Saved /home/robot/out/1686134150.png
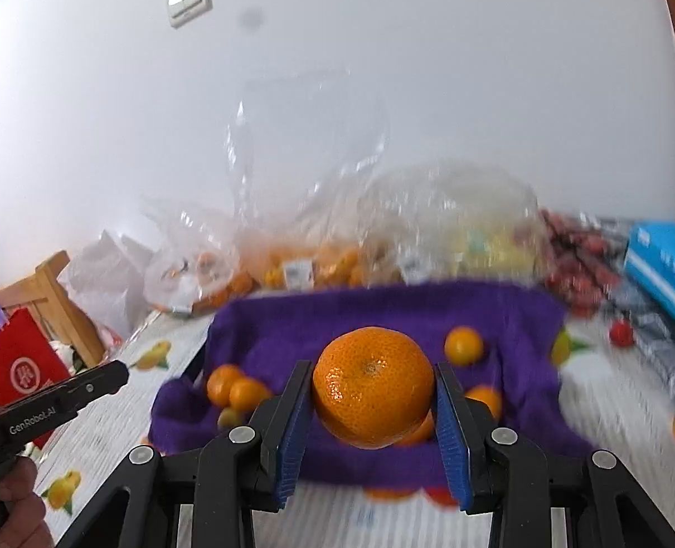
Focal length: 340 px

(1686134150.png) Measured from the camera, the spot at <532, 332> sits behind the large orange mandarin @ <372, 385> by 6.7 inches.
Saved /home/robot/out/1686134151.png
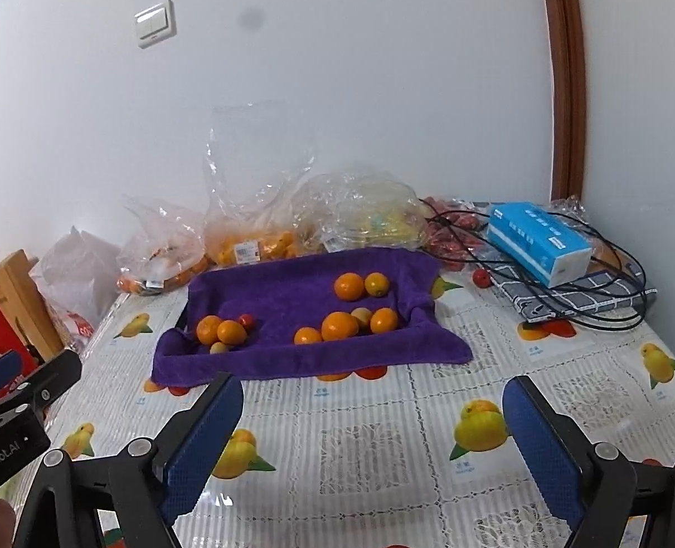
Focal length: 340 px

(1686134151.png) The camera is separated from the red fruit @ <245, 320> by 17.7 inches.
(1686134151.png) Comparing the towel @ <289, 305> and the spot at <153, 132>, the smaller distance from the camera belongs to the towel @ <289, 305>.
